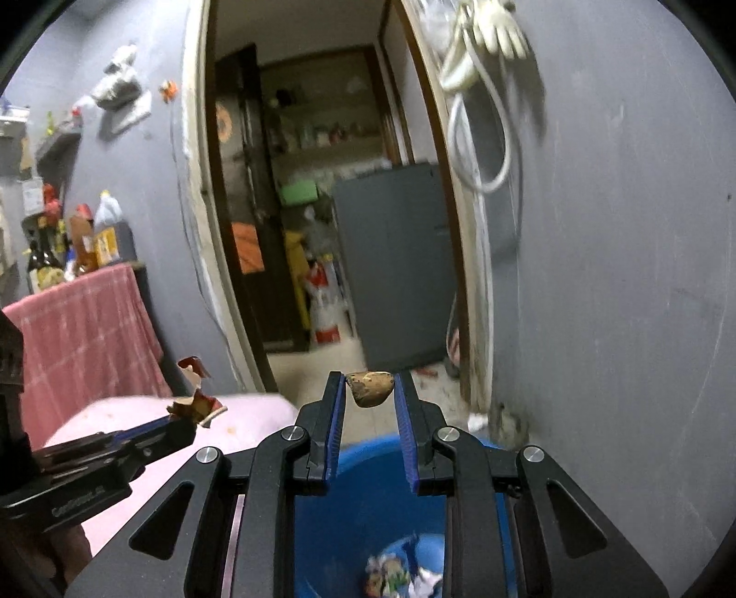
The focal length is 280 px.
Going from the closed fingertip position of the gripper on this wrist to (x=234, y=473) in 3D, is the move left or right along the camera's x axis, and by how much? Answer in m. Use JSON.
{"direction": "left", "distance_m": 0.038}

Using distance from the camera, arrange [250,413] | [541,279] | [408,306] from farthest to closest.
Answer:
[408,306]
[541,279]
[250,413]

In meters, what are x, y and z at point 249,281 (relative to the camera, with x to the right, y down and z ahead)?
(-0.657, -0.143, 1.515)

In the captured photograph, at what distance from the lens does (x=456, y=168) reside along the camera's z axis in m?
0.542

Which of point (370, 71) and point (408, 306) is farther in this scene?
point (370, 71)

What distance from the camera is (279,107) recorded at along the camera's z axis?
1.608 m

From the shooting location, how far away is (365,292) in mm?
1105

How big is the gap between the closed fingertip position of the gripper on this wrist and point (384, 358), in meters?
1.096

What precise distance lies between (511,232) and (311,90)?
1821mm

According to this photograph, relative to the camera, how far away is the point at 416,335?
1183 millimetres

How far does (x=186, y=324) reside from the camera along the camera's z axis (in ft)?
2.342

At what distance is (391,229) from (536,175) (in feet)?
1.982

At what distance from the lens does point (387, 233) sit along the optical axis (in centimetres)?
104.9

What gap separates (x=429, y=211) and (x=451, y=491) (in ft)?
3.597

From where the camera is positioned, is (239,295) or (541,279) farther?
(239,295)

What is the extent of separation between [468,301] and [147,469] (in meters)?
0.829

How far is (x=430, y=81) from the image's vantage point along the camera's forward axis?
1.996ft

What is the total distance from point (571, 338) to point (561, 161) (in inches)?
15.20

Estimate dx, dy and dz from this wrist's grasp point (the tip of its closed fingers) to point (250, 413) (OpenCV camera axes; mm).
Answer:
(-136, 90, 170)

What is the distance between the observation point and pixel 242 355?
0.768m

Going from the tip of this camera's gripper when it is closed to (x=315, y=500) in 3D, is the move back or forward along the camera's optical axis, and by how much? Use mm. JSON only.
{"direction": "forward", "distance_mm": 148}

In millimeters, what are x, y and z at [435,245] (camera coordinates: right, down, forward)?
(278, -243, 1085)

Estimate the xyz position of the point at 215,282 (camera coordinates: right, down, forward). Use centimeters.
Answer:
(-40.8, -6.7, 69.8)

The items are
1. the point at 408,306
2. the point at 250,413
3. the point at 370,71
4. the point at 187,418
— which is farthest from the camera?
the point at 370,71

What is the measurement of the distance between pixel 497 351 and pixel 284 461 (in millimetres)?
857

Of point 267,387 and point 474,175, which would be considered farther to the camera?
point 267,387

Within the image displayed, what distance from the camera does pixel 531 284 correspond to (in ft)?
2.179
